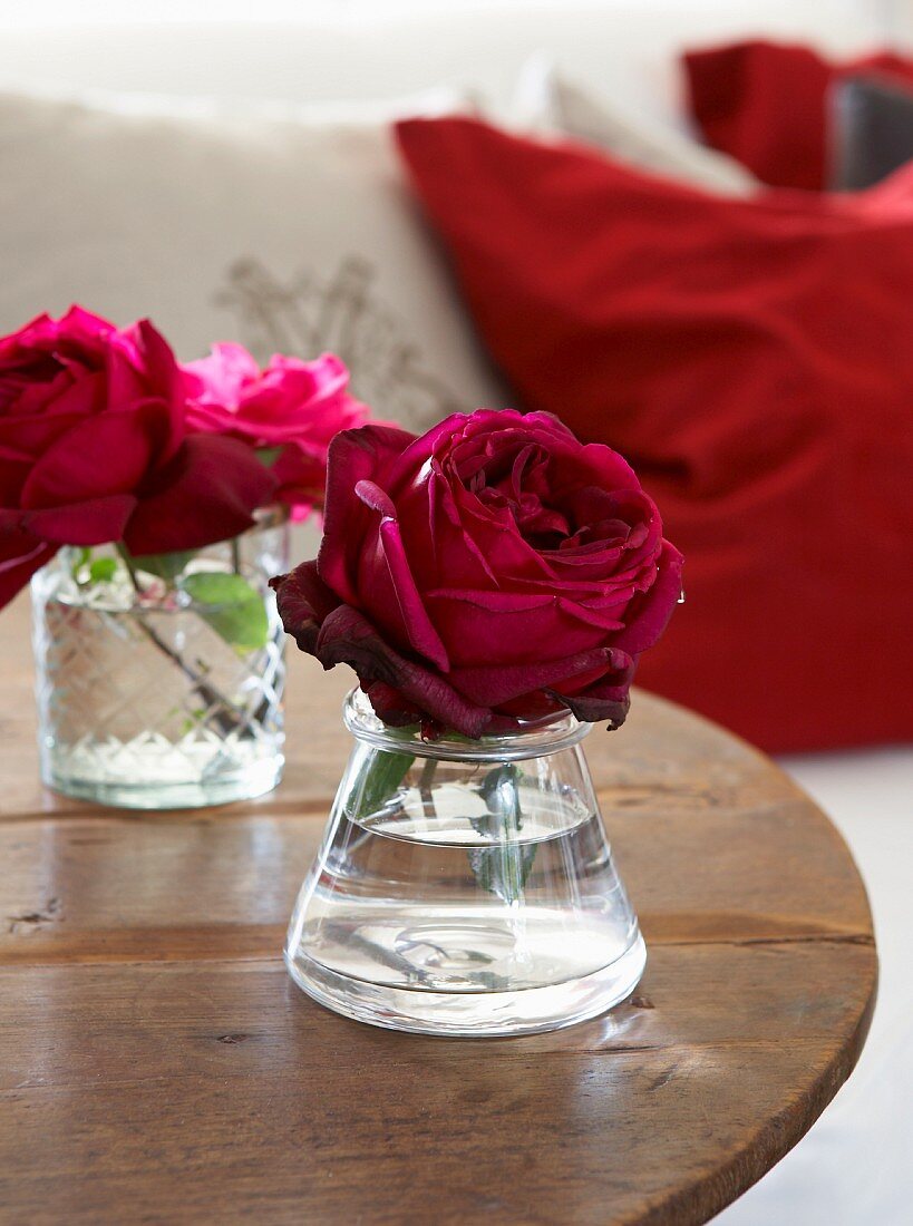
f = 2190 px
Q: I need the length of the glass rim at column 457, row 745. Answer in inches.
A: 2.5 in
Q: What depth would a depth sensor at the camera report for the rose petal at column 528, row 675 (inches)?
A: 21.4 in
Q: The glass base at column 472, row 1003 — real length (inches)?
A: 3.4 in
